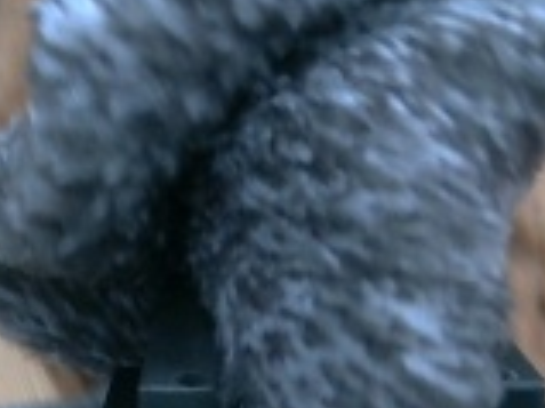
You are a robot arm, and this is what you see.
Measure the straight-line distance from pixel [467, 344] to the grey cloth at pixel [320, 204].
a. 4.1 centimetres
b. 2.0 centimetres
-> b.
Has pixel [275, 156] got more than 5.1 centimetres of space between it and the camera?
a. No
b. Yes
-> b.
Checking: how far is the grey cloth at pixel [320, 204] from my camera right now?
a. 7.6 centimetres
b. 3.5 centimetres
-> a.
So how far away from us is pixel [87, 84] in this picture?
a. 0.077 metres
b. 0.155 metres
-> a.
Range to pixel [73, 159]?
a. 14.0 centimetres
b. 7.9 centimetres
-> b.
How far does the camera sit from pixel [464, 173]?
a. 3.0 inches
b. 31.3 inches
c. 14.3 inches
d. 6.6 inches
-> a.
